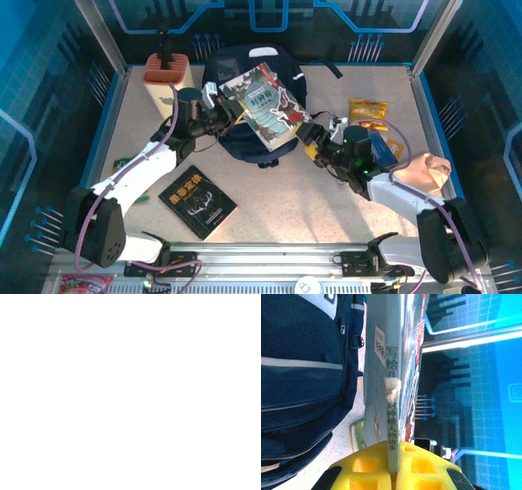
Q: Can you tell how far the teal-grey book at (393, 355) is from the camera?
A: 54 millimetres
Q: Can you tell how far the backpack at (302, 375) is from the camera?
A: 219 millimetres
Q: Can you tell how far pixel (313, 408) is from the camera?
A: 236 millimetres
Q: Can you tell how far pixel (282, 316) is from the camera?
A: 194 millimetres
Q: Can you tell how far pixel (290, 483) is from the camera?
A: 261 millimetres
